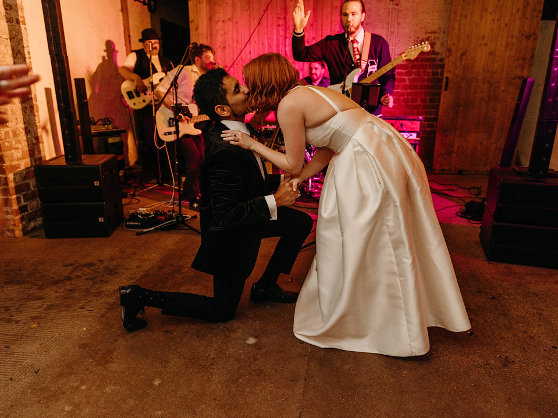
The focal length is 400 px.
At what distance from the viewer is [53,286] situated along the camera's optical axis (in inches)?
103

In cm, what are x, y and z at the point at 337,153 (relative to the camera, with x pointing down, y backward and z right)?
(-27, -194, 29)

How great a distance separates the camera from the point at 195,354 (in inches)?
75.9

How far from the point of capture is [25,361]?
1893mm

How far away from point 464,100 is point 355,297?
505cm

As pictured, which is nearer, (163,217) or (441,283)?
(441,283)

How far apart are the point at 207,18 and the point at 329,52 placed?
2.23m

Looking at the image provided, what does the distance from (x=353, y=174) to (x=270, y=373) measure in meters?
0.97

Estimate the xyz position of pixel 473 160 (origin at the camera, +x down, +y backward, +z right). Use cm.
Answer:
(-74, -601, 297)

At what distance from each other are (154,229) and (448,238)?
2.62 metres

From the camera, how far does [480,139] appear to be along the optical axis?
233 inches

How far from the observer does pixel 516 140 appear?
141 inches

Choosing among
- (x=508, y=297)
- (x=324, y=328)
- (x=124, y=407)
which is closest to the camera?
(x=124, y=407)

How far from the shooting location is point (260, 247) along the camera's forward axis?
3.38m

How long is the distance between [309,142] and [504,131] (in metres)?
5.10

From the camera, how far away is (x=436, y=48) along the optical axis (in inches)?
228

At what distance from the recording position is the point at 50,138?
13.0ft

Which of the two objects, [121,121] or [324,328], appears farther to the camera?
[121,121]

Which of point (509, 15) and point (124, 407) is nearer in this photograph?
point (124, 407)

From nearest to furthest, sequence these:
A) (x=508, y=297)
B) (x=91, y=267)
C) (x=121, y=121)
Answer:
(x=508, y=297), (x=91, y=267), (x=121, y=121)

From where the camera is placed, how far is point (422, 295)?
1.94 m

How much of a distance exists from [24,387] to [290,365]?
45.4 inches

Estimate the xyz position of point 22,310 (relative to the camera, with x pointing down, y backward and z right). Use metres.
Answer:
(0.59, -2.33, -1.49)
